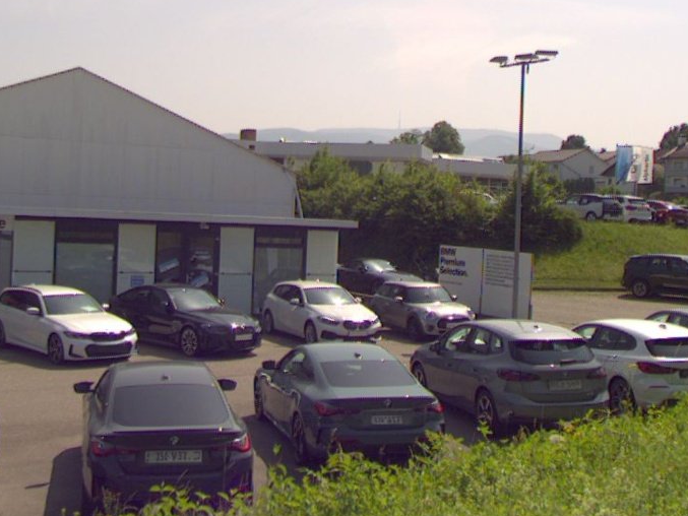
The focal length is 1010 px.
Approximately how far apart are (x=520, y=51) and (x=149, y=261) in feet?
38.3

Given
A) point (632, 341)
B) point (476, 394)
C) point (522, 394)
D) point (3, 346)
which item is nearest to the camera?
point (522, 394)

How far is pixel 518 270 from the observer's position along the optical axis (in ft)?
91.7

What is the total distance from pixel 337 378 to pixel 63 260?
15.6 metres

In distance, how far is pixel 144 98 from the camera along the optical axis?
34.4 metres

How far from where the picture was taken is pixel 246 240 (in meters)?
29.4

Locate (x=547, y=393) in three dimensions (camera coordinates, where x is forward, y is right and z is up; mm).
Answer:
(14857, 2884, -1854)

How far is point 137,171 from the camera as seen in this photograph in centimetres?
3439

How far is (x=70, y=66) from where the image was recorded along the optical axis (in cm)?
3282

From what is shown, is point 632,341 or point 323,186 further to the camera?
point 323,186

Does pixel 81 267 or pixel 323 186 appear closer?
pixel 81 267

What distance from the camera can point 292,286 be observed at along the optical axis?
1045 inches

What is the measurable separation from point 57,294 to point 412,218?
90.7ft

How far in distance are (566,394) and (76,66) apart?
76.4 ft

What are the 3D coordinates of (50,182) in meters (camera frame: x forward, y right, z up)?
(32.80, -9.79, 2.42)

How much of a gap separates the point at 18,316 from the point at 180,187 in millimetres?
13359

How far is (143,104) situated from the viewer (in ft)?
113

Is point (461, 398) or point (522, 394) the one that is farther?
point (461, 398)

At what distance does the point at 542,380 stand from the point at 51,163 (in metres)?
22.4

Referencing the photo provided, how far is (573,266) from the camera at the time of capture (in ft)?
144

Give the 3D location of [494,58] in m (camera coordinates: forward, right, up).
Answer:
(28.78, 4.20, 5.45)

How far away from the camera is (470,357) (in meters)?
16.1

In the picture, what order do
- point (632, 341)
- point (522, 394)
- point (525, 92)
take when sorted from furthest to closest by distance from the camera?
point (525, 92) → point (632, 341) → point (522, 394)
